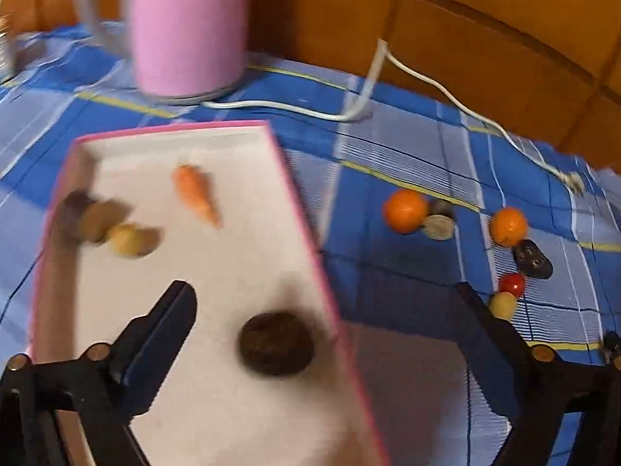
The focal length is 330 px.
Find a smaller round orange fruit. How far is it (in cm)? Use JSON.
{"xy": [405, 210], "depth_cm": 26.3}
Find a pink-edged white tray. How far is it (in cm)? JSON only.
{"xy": [226, 437], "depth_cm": 14.0}
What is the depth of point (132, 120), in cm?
30.8
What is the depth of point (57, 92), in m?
0.323
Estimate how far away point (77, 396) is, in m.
0.046
